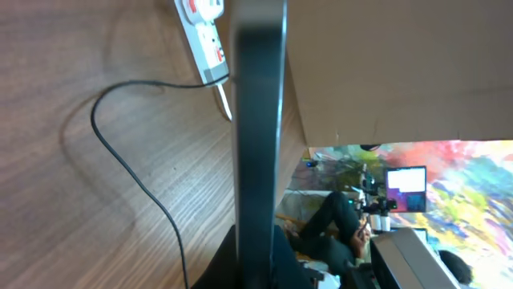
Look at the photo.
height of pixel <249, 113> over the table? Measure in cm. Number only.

27.2

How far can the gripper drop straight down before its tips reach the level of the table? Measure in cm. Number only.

24.9

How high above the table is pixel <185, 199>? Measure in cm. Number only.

0.0

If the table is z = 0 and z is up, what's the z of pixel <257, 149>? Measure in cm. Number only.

27.1

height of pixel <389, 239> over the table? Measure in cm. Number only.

29.1

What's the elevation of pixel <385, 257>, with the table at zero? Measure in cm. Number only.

28.9

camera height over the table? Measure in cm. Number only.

29.6

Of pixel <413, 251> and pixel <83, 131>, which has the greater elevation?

pixel <413, 251>

